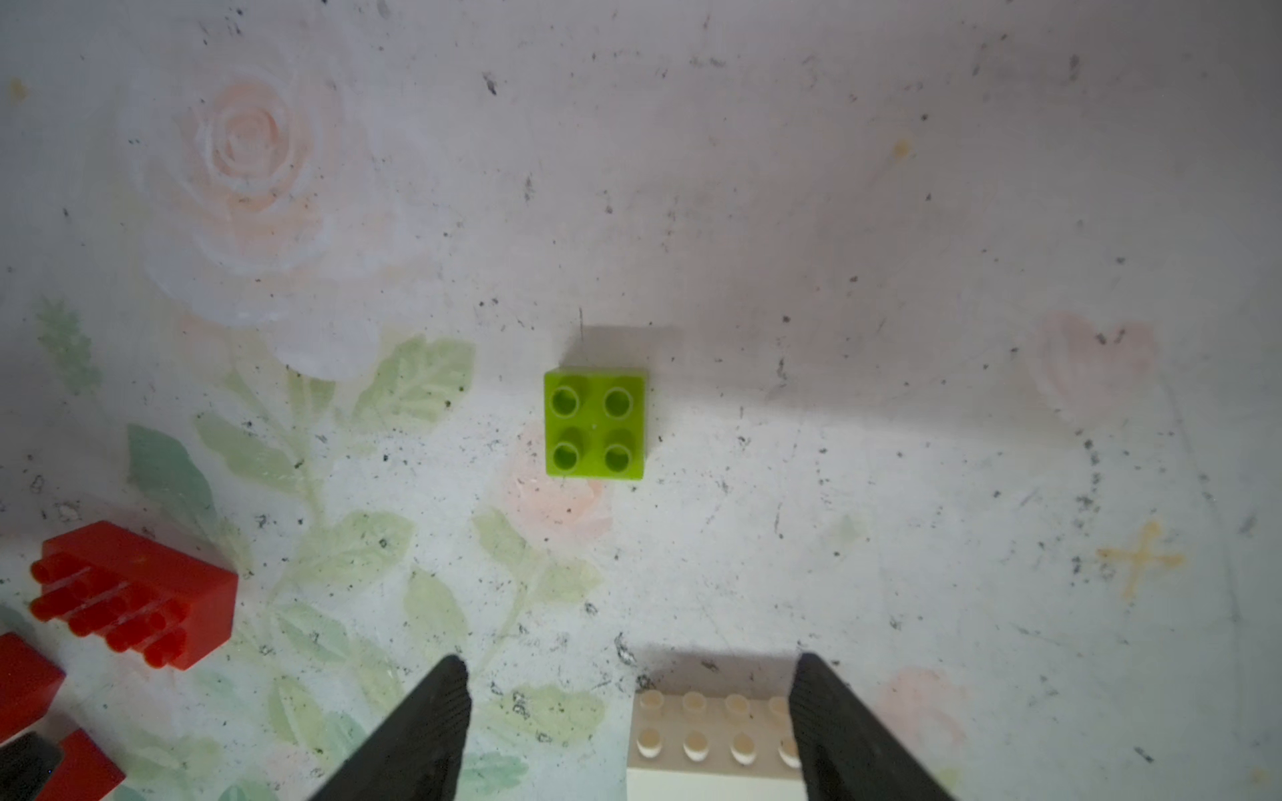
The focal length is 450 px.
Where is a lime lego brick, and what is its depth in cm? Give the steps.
Position in the image: (594, 402)
Opposite edges: (594, 478), (595, 371)
Size in pixels = sqrt((595 - 594)^2 + (478 - 371)^2) = 107 px
Physical size: about 3.2 cm
Depth = focal length * physical size / size in pixels = 450 * 3.2 / 107 = 13.5 cm
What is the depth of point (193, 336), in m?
0.170
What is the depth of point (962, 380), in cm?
14.4
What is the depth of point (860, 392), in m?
0.148
